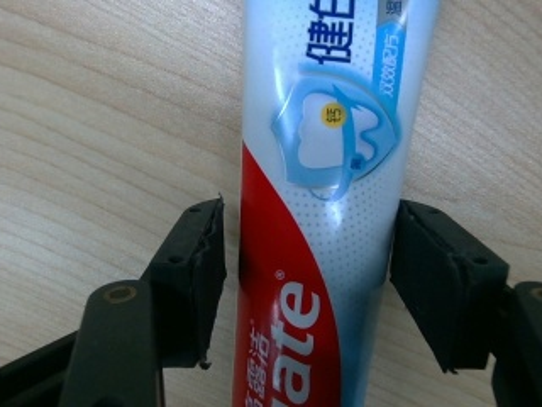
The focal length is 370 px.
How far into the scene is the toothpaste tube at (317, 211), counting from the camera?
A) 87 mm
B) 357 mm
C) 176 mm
A)
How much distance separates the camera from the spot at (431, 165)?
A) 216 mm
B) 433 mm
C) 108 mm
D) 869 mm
C)
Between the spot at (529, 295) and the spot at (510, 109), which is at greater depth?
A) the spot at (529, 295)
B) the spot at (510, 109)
B)
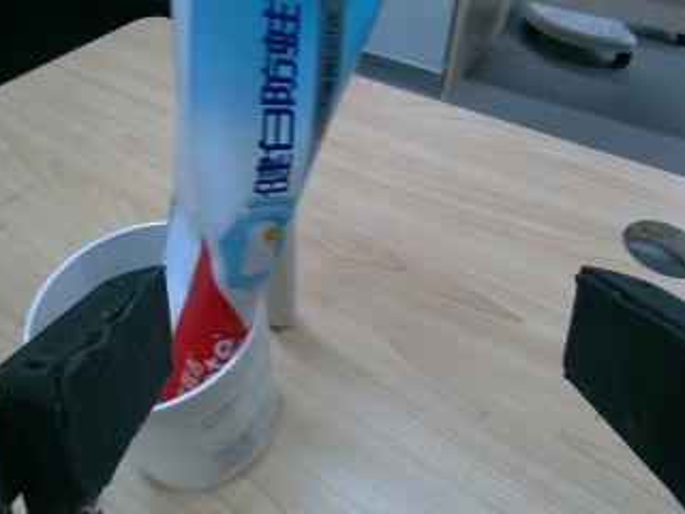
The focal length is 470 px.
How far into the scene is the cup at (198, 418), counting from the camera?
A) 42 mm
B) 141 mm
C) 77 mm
B)
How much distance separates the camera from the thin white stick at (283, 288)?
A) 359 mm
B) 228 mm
B)
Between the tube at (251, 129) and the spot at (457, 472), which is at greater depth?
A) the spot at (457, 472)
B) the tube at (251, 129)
A)
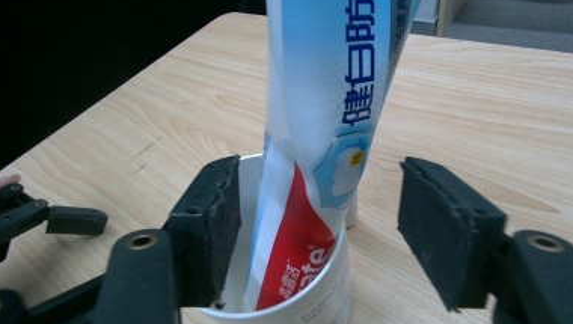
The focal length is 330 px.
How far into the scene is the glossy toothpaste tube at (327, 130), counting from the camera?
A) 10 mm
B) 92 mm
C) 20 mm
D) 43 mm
B)
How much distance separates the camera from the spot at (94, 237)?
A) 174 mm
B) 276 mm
B)
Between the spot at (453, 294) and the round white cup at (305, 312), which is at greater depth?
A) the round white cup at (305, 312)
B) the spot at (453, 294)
A)
